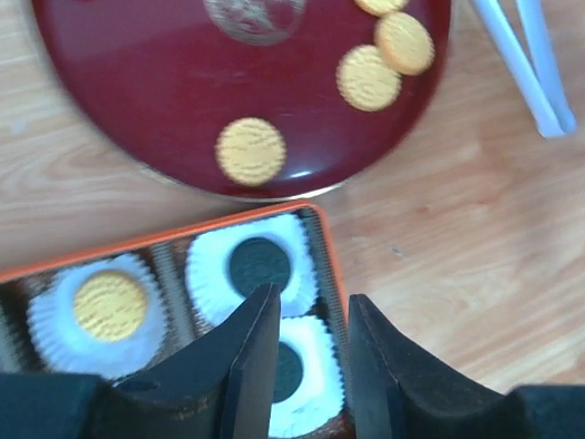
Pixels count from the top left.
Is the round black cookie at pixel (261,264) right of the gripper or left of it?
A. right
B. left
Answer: B
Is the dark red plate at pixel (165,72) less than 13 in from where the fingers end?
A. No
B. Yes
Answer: B
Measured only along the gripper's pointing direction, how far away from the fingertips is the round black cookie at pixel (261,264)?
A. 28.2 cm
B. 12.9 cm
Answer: B
